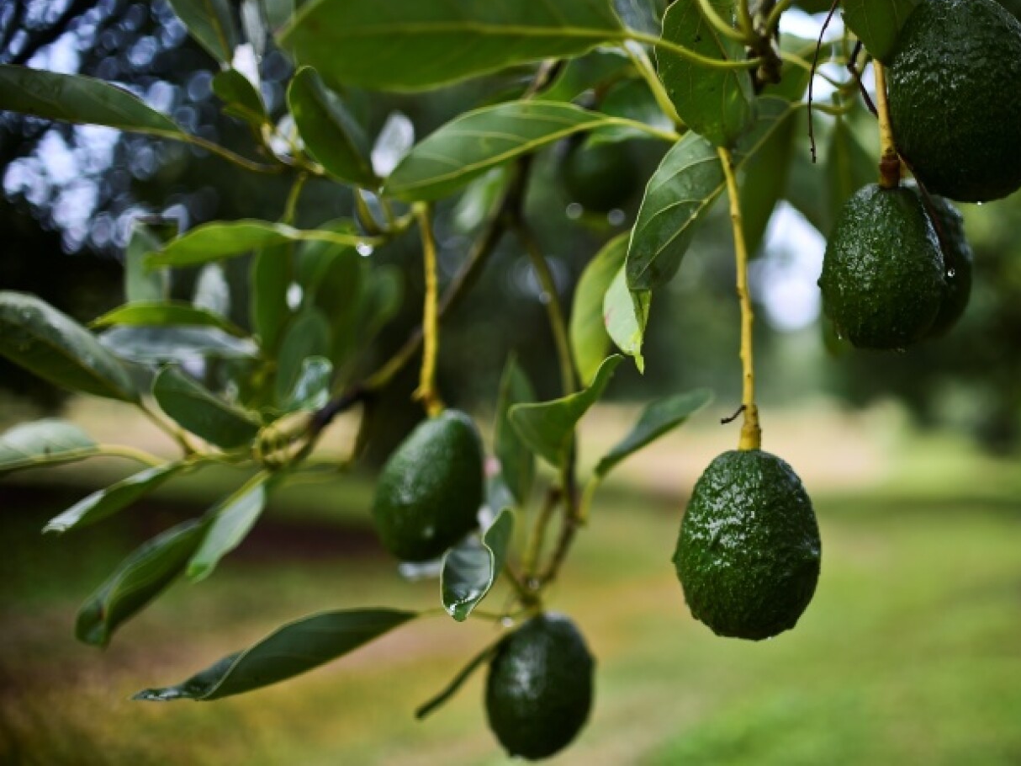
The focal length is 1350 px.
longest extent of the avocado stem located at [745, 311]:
13 centimetres.
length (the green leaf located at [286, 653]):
16 centimetres.
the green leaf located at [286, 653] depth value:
73 centimetres.
